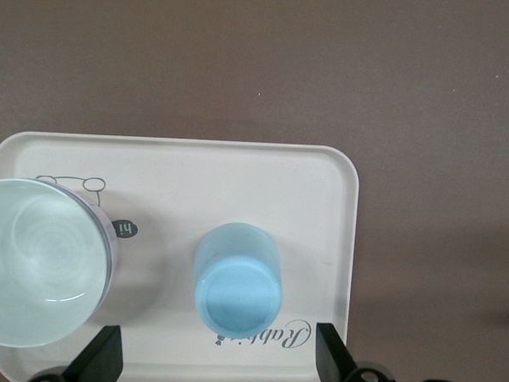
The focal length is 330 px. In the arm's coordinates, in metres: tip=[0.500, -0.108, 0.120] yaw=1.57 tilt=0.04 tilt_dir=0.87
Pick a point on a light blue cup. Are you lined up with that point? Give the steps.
Light blue cup: at (237, 258)
Spot straight below the gripper: (222, 298)
Offset right in the picture ≈ 0.010 m
Offset up in the picture ≈ 0.025 m
Picture right, in the arm's axes = (cos(yaw), sin(yaw)) = (cos(1.57), sin(1.57)) = (0.001, 1.000)
Picture up, in the arm's axes = (-sin(yaw), cos(yaw)) = (-1.000, 0.001)
Move = offset right × picture right + offset up × picture up = 0.010 × (0.001, 1.000) + 0.025 × (-1.000, 0.001) = (-0.025, 0.010) m
New position = tip + move = (0.500, -0.108) + (-0.025, 0.010) = (0.475, -0.098) m
Length of the move = √((-0.025)² + 0.010²) = 0.027 m
Lined up (within 0.02 m)? 0.027 ≥ 0.02, so no
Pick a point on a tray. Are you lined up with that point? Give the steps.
Tray: at (167, 190)
Spot straight below the gripper: (222, 298)
Offset right in the picture ≈ -0.048 m
Offset up in the picture ≈ 0.064 m
Picture right, in the arm's axes = (cos(yaw), sin(yaw)) = (cos(1.57), sin(1.57)) = (0.001, 1.000)
Picture up, in the arm's axes = (-sin(yaw), cos(yaw)) = (-1.000, 0.001)
Move = offset right × picture right + offset up × picture up = -0.048 × (0.001, 1.000) + 0.064 × (-1.000, 0.001) = (-0.064, -0.048) m
New position = tip + move = (0.500, -0.108) + (-0.064, -0.048) = (0.436, -0.156) m
Length of the move = √((-0.064)² + (-0.048)²) = 0.080 m
Lined up (within 0.02 m)? 0.080 ≥ 0.02, so no
